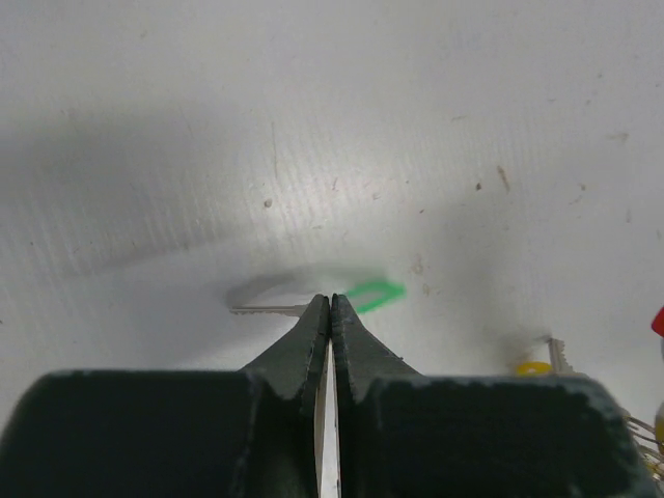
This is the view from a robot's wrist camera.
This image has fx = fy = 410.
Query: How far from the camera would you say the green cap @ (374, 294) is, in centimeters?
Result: Its depth is about 19.9 centimeters.
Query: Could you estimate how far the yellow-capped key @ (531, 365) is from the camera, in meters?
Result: 0.236 meters, roughly.
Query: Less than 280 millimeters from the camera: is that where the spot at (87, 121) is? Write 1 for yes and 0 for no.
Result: 1
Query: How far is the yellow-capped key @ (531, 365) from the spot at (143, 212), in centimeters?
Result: roughly 22.1 centimeters
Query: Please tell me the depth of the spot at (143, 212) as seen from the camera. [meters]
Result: About 0.163 meters from the camera.
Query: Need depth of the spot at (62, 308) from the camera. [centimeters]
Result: About 15.8 centimeters from the camera.
